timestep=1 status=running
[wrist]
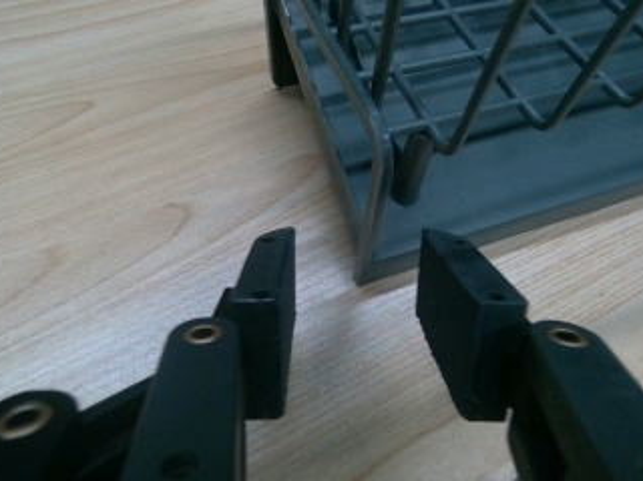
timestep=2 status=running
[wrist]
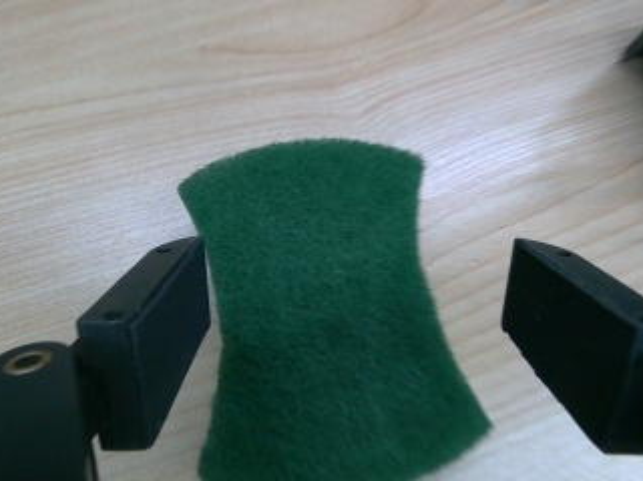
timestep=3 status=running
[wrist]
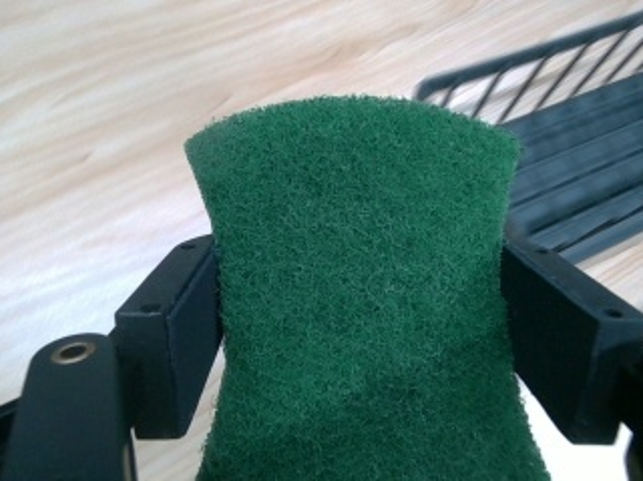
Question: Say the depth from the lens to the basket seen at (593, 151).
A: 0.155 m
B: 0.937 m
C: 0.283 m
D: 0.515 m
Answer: C

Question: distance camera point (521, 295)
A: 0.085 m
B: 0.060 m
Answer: A

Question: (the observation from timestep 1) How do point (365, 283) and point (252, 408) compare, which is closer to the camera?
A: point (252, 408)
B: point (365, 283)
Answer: A

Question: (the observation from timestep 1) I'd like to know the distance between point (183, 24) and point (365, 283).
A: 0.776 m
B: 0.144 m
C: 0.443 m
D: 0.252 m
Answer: B

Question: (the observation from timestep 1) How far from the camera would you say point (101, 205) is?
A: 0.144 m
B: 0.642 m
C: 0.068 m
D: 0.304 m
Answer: A

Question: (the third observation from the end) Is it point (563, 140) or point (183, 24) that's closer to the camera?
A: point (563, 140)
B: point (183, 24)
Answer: A

